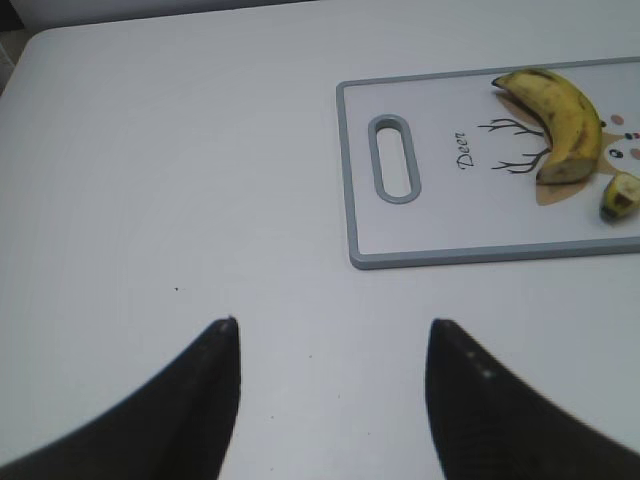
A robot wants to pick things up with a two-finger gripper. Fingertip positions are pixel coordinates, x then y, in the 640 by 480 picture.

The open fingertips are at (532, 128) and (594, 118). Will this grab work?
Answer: Yes

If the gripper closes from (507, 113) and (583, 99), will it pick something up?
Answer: Yes

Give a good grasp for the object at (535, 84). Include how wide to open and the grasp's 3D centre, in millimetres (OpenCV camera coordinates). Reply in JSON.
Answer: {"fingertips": [[516, 129], [617, 132]], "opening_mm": 82, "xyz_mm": [214, -83, 434]}

